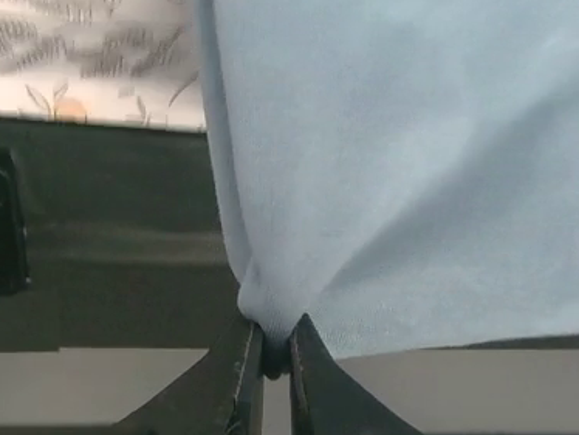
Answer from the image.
Between the point at (3, 67) and the point at (155, 304), the one lying at greater depth is the point at (155, 304).
The point at (539, 39) appears at a camera distance of 8.1 in.
distance from the point at (169, 10) to the point at (3, 67) is roughly 2.2 in
The z-distance from the camera to the point at (370, 154) is 7.9 in.
Measured point to point, the point at (155, 304) and the point at (536, 308) are 6.4 in apart.
